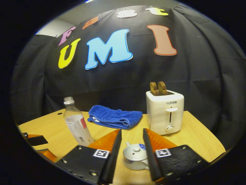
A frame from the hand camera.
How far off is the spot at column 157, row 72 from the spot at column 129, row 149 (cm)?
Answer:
45 cm.
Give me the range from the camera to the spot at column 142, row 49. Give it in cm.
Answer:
43 cm.
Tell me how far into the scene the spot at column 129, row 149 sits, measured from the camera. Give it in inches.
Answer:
5 in.
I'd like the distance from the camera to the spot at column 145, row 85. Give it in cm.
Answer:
46 cm.
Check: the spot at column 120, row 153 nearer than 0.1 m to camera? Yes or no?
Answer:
No.
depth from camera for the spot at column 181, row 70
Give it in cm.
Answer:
39 cm.
